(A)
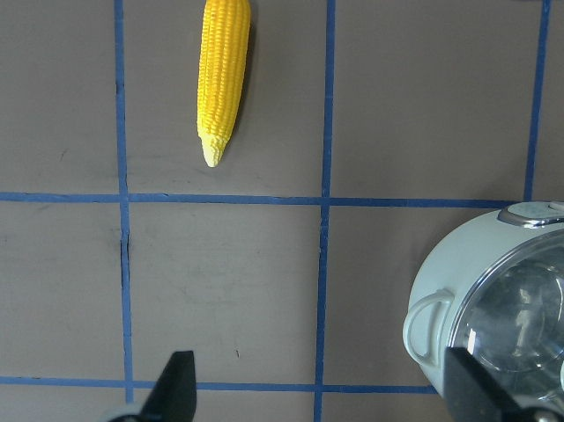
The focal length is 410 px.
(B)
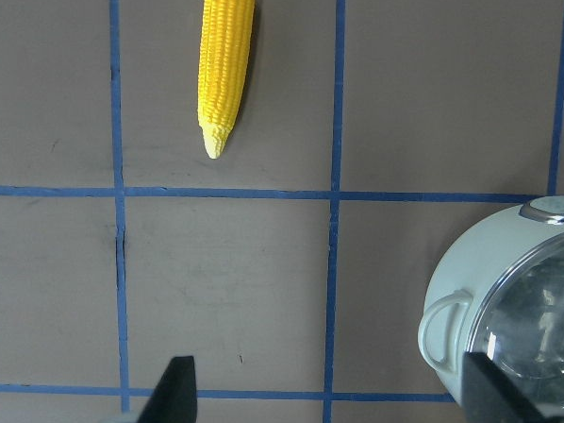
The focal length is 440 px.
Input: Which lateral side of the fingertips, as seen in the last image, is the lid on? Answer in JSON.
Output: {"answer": "right"}
